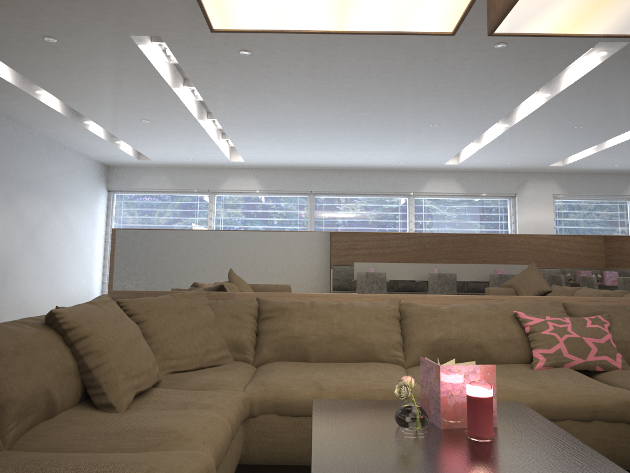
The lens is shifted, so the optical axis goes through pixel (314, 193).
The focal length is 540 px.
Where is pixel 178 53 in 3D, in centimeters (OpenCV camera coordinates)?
(-110, -112, 437)

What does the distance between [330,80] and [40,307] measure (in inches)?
199

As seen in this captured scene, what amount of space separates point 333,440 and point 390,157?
7.25 meters

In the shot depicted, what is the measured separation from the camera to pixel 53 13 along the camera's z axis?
3691mm

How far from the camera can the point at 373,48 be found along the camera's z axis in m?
4.22

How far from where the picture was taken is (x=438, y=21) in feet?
7.89

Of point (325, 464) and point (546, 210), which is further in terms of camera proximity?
point (546, 210)

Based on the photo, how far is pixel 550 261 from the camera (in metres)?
2.84

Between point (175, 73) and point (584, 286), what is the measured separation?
4.09 meters

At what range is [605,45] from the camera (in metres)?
4.38

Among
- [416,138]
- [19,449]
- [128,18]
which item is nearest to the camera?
[19,449]

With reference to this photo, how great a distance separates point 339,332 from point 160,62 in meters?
3.33

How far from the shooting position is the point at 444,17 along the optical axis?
2.37m

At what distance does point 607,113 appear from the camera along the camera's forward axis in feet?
19.3

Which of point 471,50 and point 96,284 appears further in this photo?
point 96,284

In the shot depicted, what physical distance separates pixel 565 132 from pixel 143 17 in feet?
17.0

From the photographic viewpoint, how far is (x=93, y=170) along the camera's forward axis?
29.1 feet

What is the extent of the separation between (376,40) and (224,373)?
2784mm

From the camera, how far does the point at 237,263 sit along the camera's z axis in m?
2.84

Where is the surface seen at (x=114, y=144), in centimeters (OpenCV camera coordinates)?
(-288, -70, 779)

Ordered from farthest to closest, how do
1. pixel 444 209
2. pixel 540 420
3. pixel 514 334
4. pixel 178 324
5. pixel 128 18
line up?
pixel 444 209 > pixel 128 18 > pixel 514 334 > pixel 178 324 > pixel 540 420

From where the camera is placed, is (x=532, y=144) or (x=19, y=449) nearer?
(x=19, y=449)

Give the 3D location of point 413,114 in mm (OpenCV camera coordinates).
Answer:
(1087, -872, 6025)
